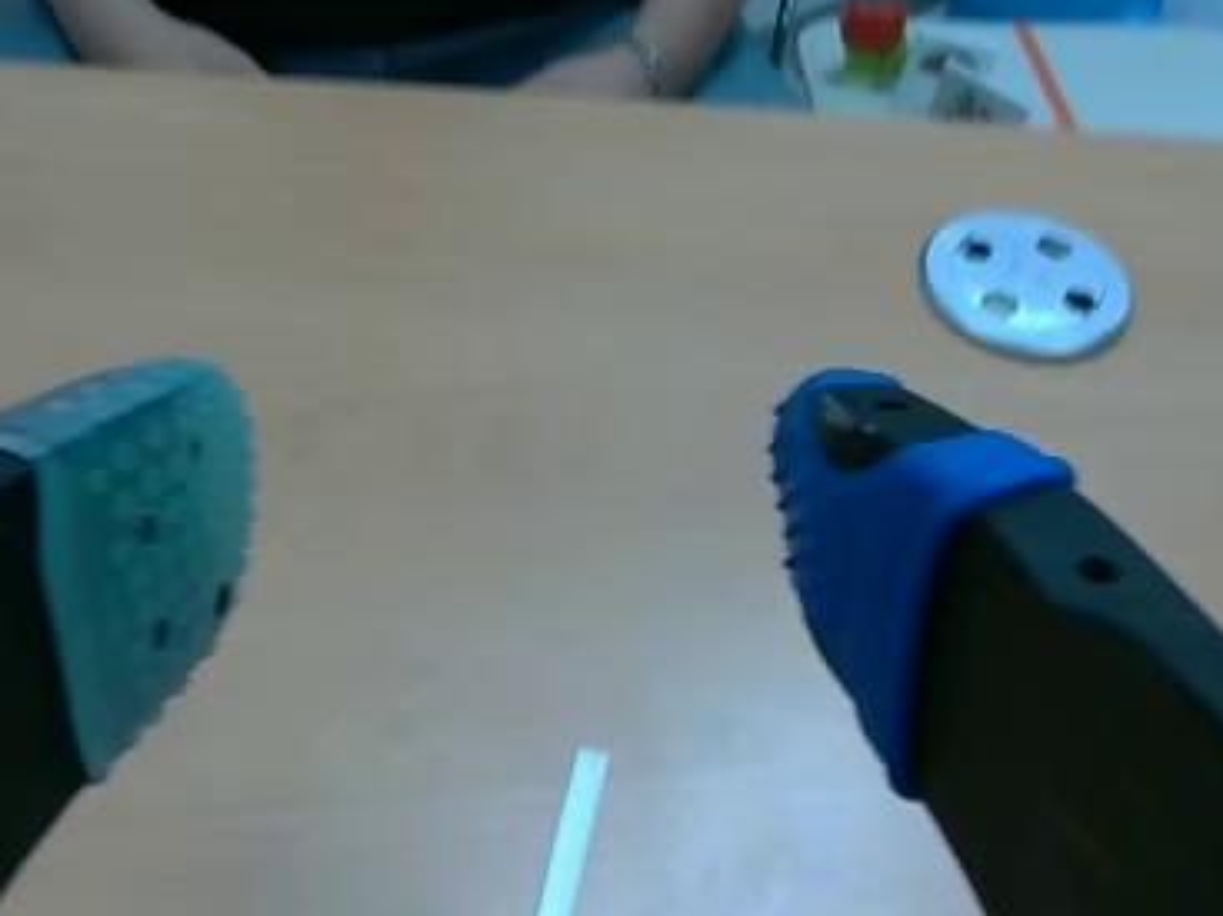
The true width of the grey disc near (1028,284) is 7 centimeters.
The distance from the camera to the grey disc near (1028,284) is 47 centimeters.
